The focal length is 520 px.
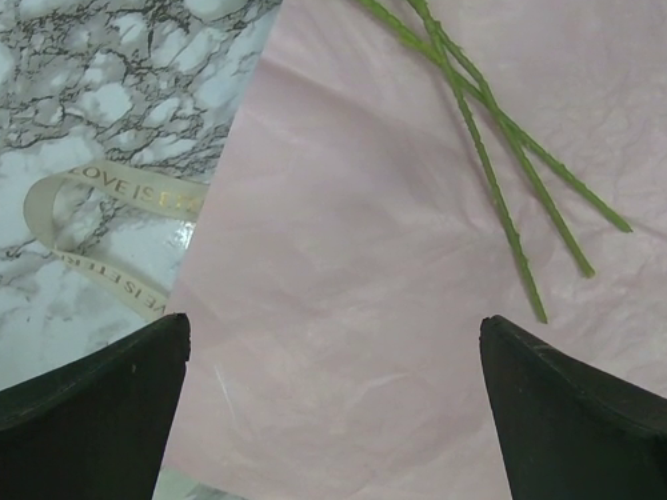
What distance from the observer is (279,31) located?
12.26 inches

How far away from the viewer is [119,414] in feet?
0.35

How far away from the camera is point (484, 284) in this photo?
1.098ft

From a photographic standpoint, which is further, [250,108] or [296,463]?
[296,463]

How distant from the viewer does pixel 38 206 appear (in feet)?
1.06

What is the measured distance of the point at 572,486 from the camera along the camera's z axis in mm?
86

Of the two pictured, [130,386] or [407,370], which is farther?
[407,370]

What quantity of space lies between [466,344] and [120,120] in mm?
261

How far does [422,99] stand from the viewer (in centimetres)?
31.5

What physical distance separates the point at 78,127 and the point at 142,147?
41 mm

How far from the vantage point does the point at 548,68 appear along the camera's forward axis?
309mm

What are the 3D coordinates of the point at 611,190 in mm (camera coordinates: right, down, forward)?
(175, -38, 321)

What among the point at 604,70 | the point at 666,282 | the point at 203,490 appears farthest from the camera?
the point at 203,490

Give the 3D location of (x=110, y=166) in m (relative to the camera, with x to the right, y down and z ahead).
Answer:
(-0.136, -0.051, 0.325)

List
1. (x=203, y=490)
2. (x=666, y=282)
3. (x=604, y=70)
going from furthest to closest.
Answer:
(x=203, y=490), (x=666, y=282), (x=604, y=70)

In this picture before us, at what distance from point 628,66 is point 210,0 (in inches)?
9.96

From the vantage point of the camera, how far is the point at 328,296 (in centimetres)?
33.9

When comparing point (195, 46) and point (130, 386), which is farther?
point (195, 46)

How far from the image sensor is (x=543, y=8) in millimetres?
303

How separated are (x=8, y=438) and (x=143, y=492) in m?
0.06

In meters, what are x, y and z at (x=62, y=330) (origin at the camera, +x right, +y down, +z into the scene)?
(-0.179, 0.053, 0.350)

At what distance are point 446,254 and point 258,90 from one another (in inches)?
6.06

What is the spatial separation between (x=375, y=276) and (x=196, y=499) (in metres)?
0.20
